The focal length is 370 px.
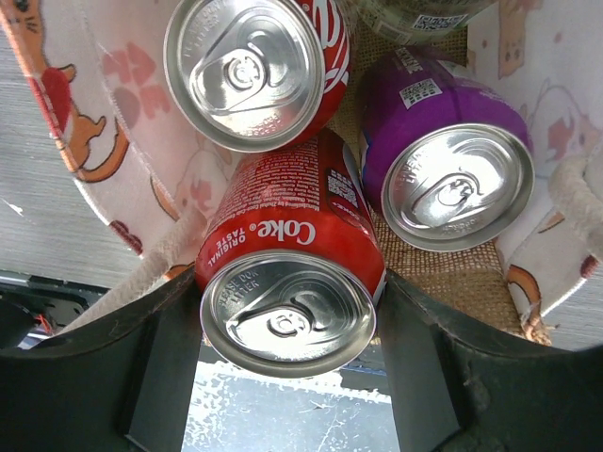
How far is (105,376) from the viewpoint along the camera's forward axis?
68 millimetres

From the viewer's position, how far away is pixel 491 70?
0.572 ft

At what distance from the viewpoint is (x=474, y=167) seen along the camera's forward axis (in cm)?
13.3

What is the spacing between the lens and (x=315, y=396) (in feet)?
1.587

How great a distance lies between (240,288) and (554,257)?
0.331 feet

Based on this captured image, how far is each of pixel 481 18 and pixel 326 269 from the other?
0.531 ft

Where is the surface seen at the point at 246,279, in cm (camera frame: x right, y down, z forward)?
(-1.4, 1.4, 10.7)

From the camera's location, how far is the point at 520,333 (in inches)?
5.16

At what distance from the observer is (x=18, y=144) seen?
303 mm

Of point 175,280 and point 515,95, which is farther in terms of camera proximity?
point 515,95

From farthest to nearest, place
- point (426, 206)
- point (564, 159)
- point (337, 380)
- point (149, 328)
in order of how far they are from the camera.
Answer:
point (337, 380)
point (426, 206)
point (564, 159)
point (149, 328)

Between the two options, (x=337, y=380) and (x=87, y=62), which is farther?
(x=337, y=380)

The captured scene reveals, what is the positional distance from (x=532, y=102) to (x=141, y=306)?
0.157 metres

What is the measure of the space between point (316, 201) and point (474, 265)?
0.283 ft

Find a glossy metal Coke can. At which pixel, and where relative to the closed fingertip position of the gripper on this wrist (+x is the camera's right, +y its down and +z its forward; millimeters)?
(284, 273), offset (-1, -6, -45)

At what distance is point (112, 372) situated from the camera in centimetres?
7.1

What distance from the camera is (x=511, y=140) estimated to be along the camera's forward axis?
0.416 ft

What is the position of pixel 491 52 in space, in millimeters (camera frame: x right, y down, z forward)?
(92, -84, 173)
